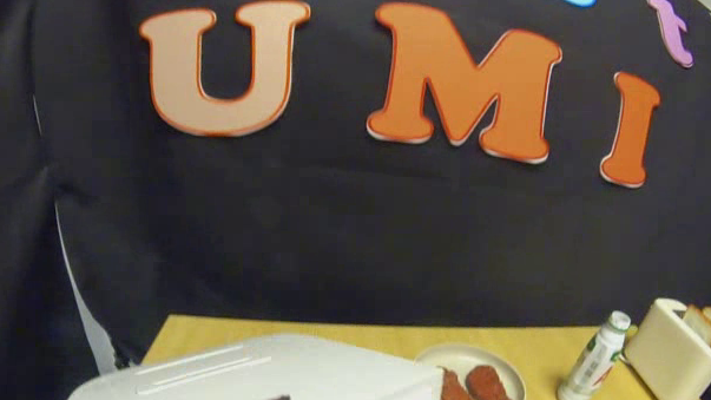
Which is closer to where the photo was taken from, pixel (111, 366) or the small bottle seen at (594, 359)? Answer in a sentence.
Of pixel (111, 366) and the small bottle seen at (594, 359), the camera is closer to the small bottle seen at (594, 359).
Which is closer to where the photo was taken from, pixel (178, 151) or pixel (97, 352)? Answer in a sentence.
Of pixel (178, 151) and pixel (97, 352), the camera is closer to pixel (178, 151).
Which is closer to where the photo was taken from, pixel (143, 60) or pixel (474, 283)? Answer in a sentence.
Of pixel (143, 60) and pixel (474, 283), the camera is closer to pixel (143, 60).
Find the distance between pixel (537, 179) and the camera. (in centimeters) Answer in a sentence.
Seen from the camera, pixel (537, 179) lies at a depth of 70.8 centimetres.
Is pixel (94, 152) less than 90 centimetres out from the lens?
yes
Kindly provide the distance between pixel (537, 179) and the small bottle seen at (594, 359). (in centimeters) Answer in a sentence.
A straight line from pixel (537, 179) to the small bottle seen at (594, 359) would be 40.0 centimetres long.
How far apart are pixel (94, 152) and pixel (143, 60) in real space, point to point? (in centimeters) Answer in a sentence.
Measured point to point, pixel (94, 152) and pixel (143, 60) are 24.5 centimetres apart.
